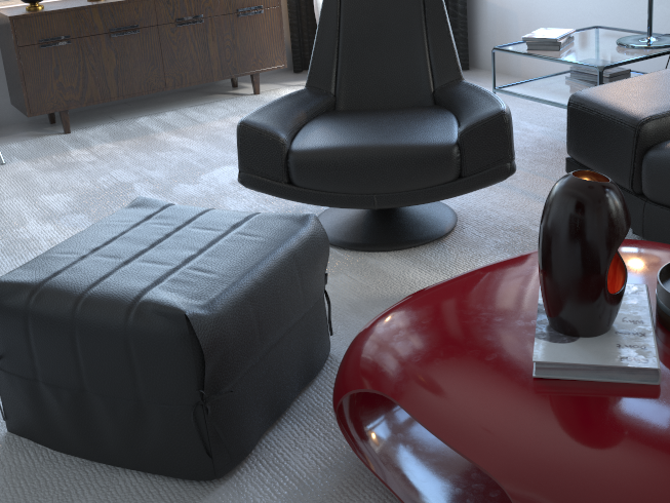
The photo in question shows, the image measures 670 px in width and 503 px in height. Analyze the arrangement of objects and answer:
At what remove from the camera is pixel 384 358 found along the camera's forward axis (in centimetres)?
168

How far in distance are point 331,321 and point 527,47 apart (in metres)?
1.62

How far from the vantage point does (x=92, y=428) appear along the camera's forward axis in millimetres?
1892

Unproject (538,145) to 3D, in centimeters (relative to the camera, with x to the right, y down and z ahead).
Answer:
(83, -43, 368)

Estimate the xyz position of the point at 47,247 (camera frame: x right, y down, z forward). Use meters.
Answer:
(-0.96, -0.01, 3.06)

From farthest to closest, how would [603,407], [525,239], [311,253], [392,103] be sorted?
1. [392,103]
2. [525,239]
3. [311,253]
4. [603,407]

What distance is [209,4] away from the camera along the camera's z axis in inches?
180

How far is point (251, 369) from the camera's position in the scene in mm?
1874

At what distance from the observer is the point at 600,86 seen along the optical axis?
275cm

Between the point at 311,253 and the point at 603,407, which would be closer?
the point at 603,407

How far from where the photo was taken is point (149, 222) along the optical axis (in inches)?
84.6

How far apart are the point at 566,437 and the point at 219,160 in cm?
265

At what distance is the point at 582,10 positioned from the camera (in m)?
4.30

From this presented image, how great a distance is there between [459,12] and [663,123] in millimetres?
2587

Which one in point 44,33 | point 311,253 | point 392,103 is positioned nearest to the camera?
point 311,253

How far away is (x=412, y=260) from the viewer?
2.74m

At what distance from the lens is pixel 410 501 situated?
65.6 inches

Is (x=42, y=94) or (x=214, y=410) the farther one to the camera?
(x=42, y=94)

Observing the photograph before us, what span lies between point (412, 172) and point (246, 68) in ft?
7.86

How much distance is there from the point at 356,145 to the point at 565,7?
224cm

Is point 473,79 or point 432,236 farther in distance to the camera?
point 473,79

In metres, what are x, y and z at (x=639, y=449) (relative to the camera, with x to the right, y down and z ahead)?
(0.44, 0.28, 1.35)

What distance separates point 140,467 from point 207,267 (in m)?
0.42
